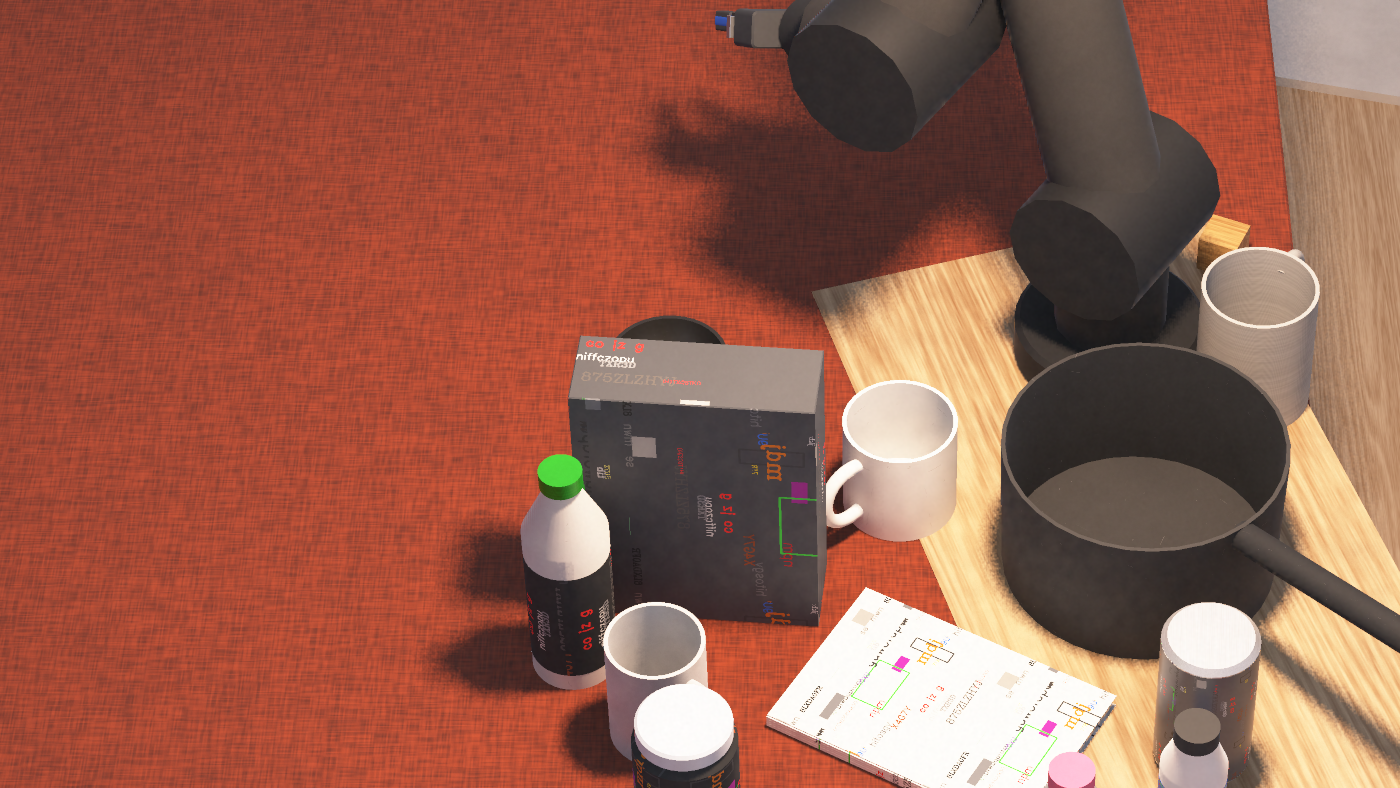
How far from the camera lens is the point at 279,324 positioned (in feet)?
10.219

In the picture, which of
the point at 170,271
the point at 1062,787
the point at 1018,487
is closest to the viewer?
the point at 1062,787

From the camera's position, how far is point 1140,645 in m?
2.842

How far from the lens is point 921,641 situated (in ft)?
9.373

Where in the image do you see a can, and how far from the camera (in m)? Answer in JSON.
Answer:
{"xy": [1209, 676], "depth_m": 2.685}

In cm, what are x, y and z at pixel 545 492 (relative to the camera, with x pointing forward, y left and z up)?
(273.5, 10.3, -6.6)

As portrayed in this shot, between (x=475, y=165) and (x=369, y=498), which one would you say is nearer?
(x=369, y=498)

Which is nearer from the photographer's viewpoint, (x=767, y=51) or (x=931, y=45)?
(x=931, y=45)

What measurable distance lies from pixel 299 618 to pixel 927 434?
47.0 cm

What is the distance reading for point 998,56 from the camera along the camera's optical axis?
10.841 feet

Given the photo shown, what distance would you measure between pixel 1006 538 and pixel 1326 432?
1303 millimetres

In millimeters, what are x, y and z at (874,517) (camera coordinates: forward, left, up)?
(2927, -125, -88)

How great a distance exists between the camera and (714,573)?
2.856 meters

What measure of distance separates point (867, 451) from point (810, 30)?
33.2 centimetres

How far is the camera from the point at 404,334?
3103 millimetres

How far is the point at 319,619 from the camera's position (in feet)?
9.529

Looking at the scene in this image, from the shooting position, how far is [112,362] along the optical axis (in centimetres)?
309.2

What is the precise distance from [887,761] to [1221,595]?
0.260 m
